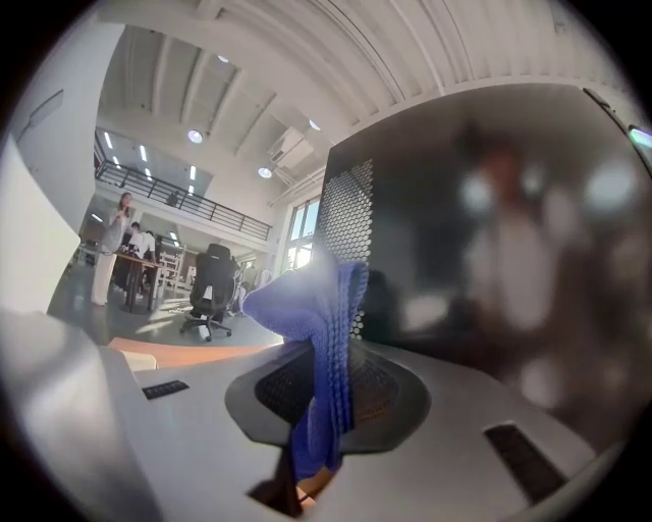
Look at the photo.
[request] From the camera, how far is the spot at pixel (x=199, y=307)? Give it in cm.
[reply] 158.8 cm.
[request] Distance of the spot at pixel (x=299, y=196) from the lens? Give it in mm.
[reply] 6156 mm.
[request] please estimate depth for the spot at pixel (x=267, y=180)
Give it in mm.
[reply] 6320 mm.
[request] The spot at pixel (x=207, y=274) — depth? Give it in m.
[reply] 1.648 m.
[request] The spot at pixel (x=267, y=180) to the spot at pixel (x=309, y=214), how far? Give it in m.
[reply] 2.688 m.
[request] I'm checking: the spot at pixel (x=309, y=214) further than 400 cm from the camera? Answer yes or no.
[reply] Yes.
